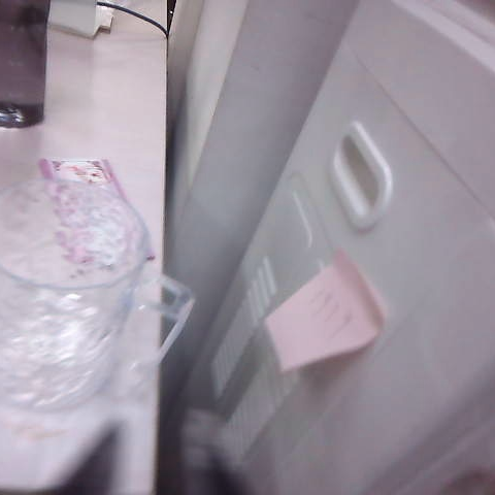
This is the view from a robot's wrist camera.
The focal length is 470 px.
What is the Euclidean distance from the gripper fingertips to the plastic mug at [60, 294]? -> 12.4 centimetres
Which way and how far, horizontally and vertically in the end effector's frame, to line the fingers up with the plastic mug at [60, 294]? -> left by 5.4 centimetres; down by 3.8 centimetres
